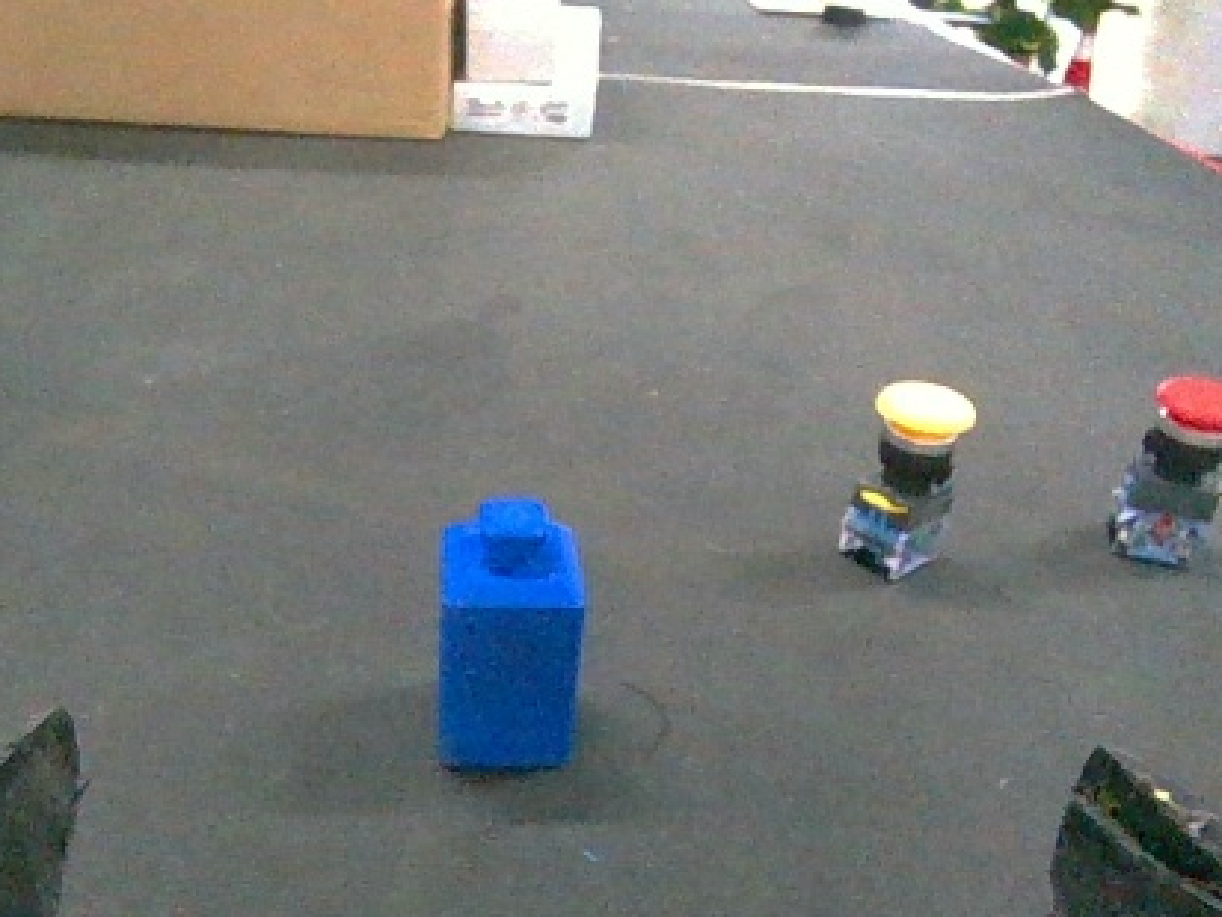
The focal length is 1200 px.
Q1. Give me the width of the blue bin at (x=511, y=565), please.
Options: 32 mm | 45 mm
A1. 45 mm

